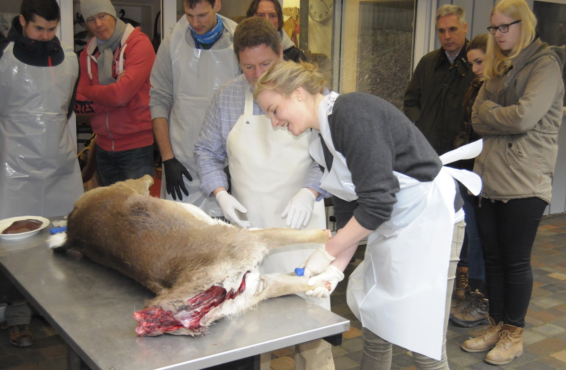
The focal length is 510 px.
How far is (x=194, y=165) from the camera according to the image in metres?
3.56

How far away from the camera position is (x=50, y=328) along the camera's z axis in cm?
375

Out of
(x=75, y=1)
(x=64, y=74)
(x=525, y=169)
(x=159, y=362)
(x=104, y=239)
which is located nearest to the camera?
(x=159, y=362)

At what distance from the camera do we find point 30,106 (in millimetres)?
3604

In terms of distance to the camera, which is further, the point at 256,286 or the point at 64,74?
the point at 64,74

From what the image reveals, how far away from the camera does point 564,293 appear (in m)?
4.50

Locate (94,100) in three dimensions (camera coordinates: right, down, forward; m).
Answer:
(-1.37, -0.61, 3.74)

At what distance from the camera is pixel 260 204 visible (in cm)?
266

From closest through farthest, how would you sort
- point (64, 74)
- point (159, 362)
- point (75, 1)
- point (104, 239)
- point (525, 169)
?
point (159, 362)
point (104, 239)
point (525, 169)
point (64, 74)
point (75, 1)

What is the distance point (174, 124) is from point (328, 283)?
203cm

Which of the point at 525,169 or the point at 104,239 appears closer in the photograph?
the point at 104,239

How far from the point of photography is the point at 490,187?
10.5 ft

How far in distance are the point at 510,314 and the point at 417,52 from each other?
154 inches

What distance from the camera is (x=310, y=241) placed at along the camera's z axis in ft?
6.81

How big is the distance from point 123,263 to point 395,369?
1987mm

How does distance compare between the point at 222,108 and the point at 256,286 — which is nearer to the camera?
the point at 256,286

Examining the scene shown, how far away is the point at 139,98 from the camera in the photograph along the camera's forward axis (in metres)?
3.88

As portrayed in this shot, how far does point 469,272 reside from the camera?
163 inches

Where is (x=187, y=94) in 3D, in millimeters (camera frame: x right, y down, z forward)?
(-652, -617, 3498)

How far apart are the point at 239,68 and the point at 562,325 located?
305cm

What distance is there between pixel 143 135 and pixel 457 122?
2444 mm

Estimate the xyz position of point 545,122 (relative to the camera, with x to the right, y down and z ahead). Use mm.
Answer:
(1600, -380, 3131)

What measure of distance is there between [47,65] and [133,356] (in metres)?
2.79
